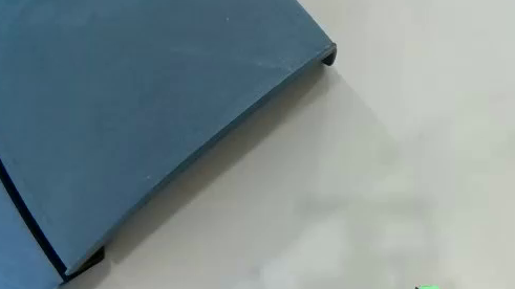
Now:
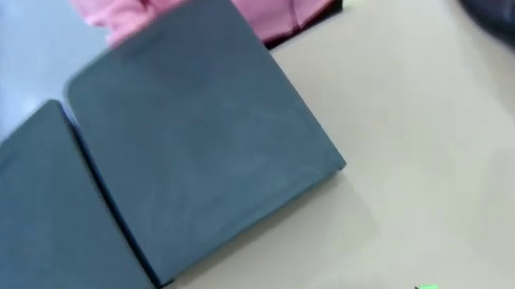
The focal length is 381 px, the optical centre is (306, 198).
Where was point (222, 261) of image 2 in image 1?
[166, 221]
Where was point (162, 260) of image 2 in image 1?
[65, 236]
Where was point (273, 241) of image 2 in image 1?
[235, 185]
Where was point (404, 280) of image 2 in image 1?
[444, 233]
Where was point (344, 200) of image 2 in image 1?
[341, 111]
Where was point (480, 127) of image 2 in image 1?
out of view
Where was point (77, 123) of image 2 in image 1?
out of view
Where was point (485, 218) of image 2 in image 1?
out of view
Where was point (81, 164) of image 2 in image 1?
out of view
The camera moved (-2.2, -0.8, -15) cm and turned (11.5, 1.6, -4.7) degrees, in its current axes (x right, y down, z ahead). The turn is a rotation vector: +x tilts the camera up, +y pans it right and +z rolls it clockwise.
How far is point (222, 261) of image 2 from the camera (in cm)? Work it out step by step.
In image 1: (166, 221)
Lens distortion: too large to triangulate
Estimated depth ≈ 40.6 cm
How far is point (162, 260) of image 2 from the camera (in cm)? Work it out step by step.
In image 1: (65, 236)
Lens distortion: too large to triangulate
Estimated depth ≈ 34.5 cm
